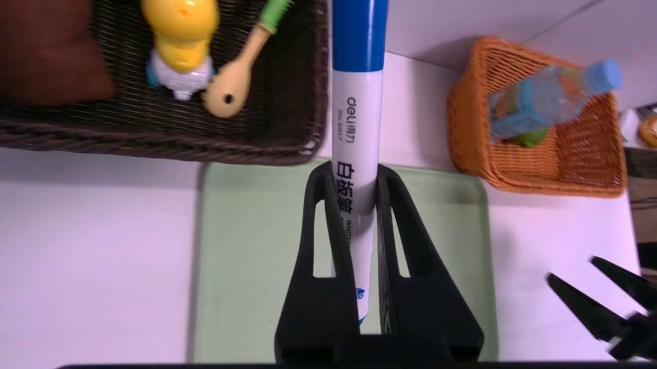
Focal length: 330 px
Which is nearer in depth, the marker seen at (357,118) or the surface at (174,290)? marker seen at (357,118)
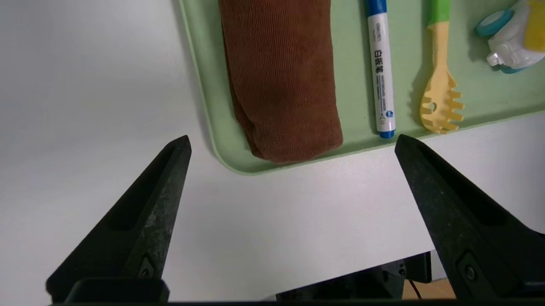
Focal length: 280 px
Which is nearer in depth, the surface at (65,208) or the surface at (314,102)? surface at (314,102)
